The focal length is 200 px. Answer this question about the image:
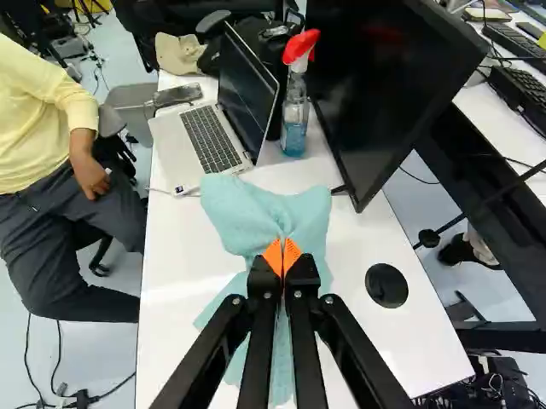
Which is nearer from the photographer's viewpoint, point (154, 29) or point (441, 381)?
point (441, 381)

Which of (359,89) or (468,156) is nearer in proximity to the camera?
(359,89)

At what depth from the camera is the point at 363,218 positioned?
502 mm

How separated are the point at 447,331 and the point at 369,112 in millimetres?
443

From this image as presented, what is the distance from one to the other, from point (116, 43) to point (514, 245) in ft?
12.423

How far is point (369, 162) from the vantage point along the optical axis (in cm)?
37.6

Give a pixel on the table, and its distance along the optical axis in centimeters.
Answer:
(384,341), 38.4 centimeters

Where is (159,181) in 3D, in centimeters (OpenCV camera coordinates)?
(-32.2, -8.6, 54.0)

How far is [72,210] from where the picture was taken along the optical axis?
0.700m

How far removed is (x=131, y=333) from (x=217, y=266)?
3.322 ft

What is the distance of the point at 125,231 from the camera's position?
27.40 inches

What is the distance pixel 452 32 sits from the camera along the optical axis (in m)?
0.190

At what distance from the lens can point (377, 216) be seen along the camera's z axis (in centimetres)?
50.5

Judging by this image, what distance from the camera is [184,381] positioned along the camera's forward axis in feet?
0.271

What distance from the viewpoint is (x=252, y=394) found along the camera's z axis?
7.9 cm

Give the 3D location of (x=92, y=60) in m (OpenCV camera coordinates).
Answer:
(-2.104, -1.709, 2.184)

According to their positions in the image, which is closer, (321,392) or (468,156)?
(321,392)

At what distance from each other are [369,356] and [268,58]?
518 mm
